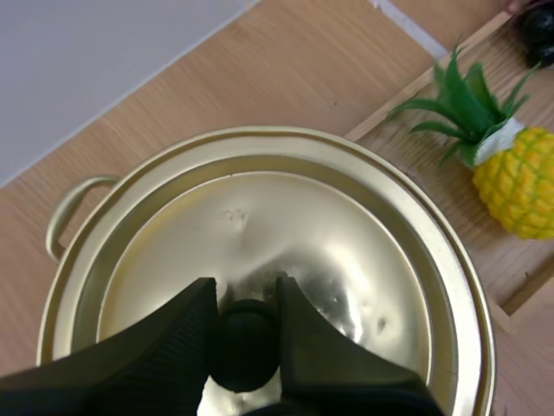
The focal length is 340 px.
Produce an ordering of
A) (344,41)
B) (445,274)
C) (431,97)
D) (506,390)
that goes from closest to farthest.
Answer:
(445,274), (506,390), (431,97), (344,41)

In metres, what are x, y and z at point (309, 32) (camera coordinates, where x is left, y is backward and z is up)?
(-0.027, -0.334, 0.173)

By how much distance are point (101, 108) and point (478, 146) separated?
1.011ft

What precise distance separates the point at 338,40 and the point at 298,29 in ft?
0.140

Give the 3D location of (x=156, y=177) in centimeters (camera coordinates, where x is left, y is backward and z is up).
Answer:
(5.9, -15.6, 1.3)

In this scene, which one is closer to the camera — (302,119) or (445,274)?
(445,274)

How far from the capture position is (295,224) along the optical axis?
0.498 feet

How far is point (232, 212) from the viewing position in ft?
0.509

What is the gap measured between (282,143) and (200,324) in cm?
8.5

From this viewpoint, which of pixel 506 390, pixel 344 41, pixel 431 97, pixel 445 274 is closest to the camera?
pixel 445 274

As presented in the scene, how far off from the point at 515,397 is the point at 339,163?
225 millimetres

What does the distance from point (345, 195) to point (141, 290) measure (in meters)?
0.104

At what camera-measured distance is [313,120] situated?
1.008 ft

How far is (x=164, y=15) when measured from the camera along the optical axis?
1.047ft

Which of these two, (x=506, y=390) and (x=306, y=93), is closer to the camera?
(x=506, y=390)

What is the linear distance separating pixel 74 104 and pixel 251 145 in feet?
0.781

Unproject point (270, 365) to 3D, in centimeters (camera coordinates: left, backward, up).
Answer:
(0.4, -10.6, -5.0)

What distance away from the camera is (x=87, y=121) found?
0.301m

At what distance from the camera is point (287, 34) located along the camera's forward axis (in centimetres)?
33.4

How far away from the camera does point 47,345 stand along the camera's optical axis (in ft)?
0.471

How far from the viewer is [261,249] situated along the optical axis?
15.2 centimetres

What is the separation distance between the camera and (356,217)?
5.91 inches

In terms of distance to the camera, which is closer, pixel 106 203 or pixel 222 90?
pixel 106 203
